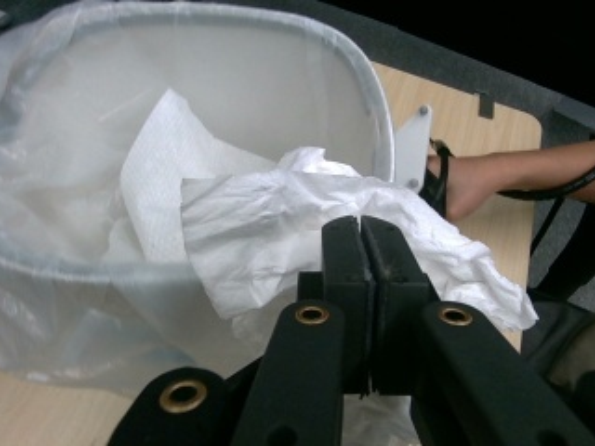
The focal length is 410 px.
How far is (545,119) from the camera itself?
147.4 cm

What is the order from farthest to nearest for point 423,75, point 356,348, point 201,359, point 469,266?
point 423,75, point 201,359, point 469,266, point 356,348

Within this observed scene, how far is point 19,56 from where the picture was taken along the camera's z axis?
0.702 feet

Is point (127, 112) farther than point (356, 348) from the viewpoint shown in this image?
Yes

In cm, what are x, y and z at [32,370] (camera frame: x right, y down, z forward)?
(-13.4, 7.5, 21.2)

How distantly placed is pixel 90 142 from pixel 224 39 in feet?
0.360

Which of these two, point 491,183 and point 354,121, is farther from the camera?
point 491,183

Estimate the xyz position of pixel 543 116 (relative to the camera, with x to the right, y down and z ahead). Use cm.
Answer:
(94.3, -41.0, 148.2)

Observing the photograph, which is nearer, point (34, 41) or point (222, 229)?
point (222, 229)

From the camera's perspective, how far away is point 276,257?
0.393 feet

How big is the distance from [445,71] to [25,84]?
5.303 feet

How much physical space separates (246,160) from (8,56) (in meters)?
0.162

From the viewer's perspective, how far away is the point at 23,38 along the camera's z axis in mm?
219

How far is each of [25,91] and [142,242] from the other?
0.098 meters

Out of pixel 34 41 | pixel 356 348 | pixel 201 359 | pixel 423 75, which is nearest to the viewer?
pixel 356 348

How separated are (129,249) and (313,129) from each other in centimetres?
15.5

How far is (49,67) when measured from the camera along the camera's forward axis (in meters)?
0.233

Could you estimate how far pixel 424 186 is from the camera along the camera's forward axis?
0.322 meters

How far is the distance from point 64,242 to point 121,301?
0.375 ft

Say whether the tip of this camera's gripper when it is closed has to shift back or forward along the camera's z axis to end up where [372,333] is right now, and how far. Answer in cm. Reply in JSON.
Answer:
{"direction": "back", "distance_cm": 3.1}

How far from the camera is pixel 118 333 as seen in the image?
21.1 centimetres

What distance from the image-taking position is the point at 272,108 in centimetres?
30.4

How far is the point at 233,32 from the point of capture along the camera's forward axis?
0.261 metres

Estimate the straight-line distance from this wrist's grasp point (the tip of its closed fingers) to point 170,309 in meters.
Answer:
0.091

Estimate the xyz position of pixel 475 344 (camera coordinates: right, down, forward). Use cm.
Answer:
(2.8, 1.9, 6.1)

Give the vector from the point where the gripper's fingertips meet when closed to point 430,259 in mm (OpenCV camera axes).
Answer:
(23, 3, 5)

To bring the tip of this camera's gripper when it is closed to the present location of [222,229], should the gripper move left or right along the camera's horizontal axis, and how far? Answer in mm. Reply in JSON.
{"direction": "left", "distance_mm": 39}
